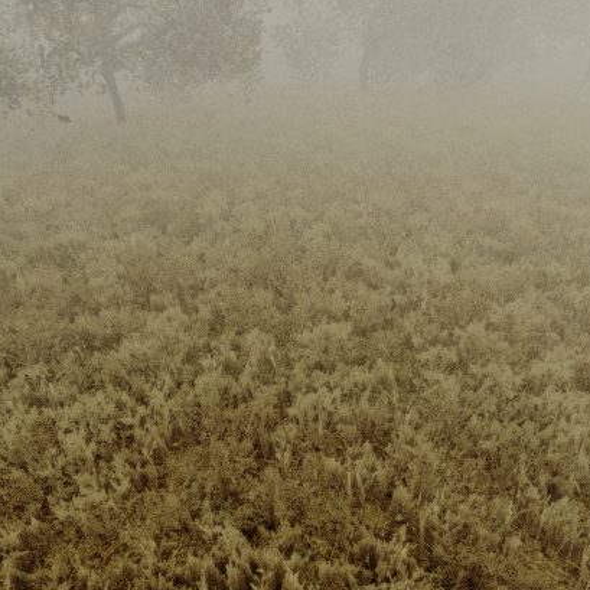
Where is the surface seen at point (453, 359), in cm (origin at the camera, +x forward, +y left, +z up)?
(507, -175, -74)

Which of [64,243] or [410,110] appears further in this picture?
[410,110]

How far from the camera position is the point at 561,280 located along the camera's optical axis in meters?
7.14

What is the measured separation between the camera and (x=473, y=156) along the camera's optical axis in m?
13.5

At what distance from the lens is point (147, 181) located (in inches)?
472

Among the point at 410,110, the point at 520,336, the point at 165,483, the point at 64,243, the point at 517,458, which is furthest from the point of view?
the point at 410,110

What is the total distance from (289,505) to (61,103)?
31181 mm

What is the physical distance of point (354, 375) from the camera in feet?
16.8

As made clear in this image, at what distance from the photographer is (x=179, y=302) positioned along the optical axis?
6.65m

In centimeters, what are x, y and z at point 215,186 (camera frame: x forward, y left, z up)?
(1139, 189, 248)

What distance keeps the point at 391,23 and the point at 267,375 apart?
25084mm

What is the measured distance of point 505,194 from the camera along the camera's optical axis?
35.1 ft

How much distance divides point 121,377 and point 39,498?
5.55 ft

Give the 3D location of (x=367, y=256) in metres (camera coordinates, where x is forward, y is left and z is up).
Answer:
(7.95, -1.21, 0.60)

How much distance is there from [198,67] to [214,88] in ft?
31.0

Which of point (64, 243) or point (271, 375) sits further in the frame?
point (64, 243)

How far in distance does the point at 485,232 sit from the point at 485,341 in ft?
12.5

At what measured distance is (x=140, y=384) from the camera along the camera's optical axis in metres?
4.87

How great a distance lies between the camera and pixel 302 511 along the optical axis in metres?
3.78

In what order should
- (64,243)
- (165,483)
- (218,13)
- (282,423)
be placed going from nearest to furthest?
(165,483)
(282,423)
(64,243)
(218,13)

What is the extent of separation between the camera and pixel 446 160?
543 inches

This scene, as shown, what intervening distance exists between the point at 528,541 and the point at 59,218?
10069mm
